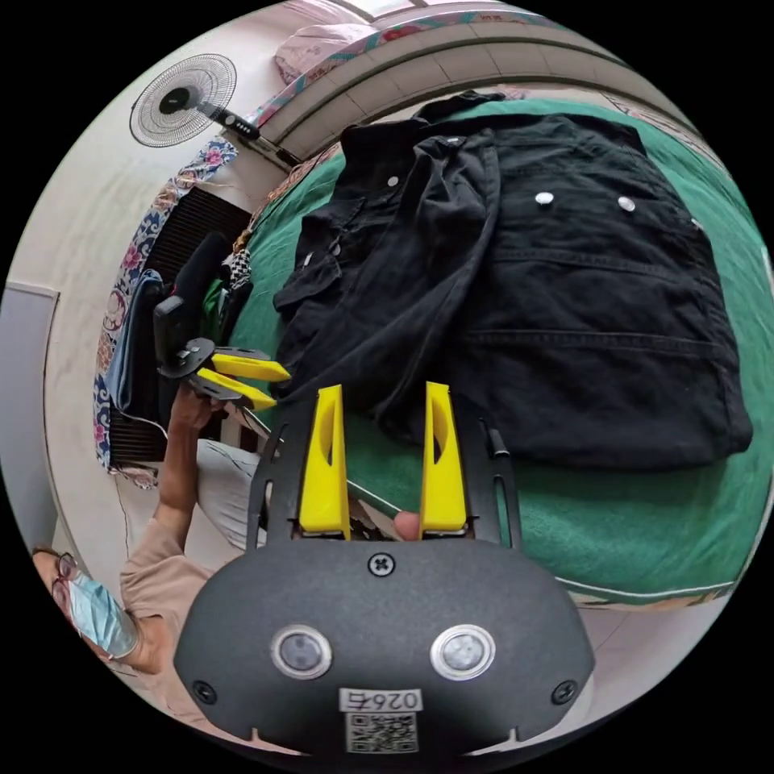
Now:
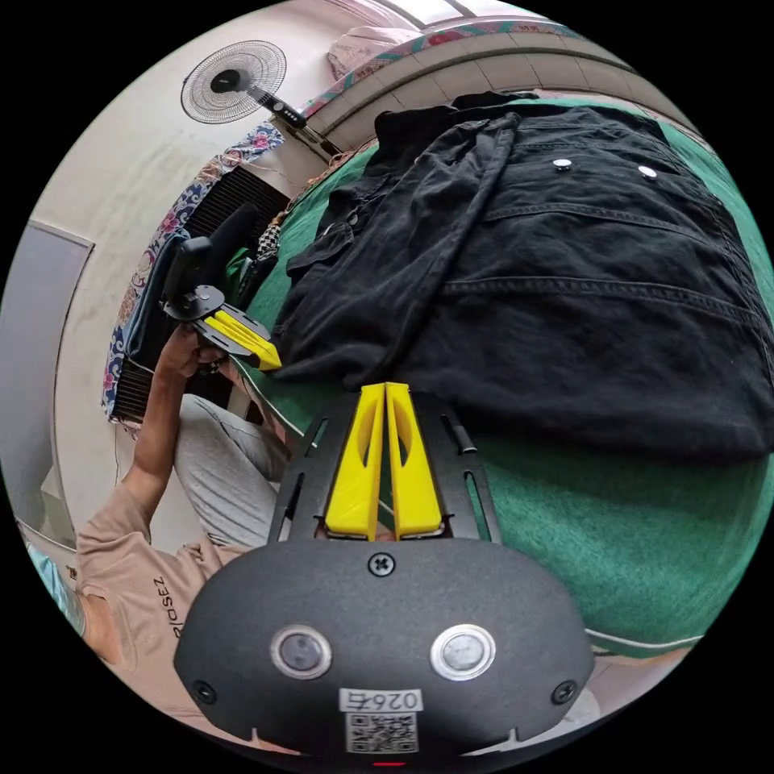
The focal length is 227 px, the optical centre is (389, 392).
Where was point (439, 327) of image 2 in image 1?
[446, 377]
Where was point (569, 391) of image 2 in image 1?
[553, 428]
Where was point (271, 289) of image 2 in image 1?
[254, 321]
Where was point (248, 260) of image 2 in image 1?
[224, 292]
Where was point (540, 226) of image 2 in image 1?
[526, 277]
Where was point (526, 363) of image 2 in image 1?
[520, 407]
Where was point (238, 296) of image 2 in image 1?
[218, 329]
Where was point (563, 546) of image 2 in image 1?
[556, 532]
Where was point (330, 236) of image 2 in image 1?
[316, 269]
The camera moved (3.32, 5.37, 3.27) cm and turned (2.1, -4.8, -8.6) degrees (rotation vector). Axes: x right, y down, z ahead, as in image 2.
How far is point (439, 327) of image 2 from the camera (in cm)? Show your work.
Match in image 1: (446, 377)
Lens distortion: small
Without the rotation = (446, 377) rotated by (-2.1, 4.8, 8.6) degrees = (468, 395)
Shift in y = 395 - 327 = 68 px
Pixels from centre = 395 - 392 = 3 px
Depth = (focal length * move down - pixels from centre * move ahead) / shift = (227 * 5.37 - 3 * 3.27) / 68 = (1218.99 - 9.81) / 68 = 1209.18 / 68 = 17.8 cm
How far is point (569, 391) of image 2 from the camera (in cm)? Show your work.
Match in image 1: (553, 428)
Lens distortion: too large to triangulate
Estimated depth ≈ 10.4 cm
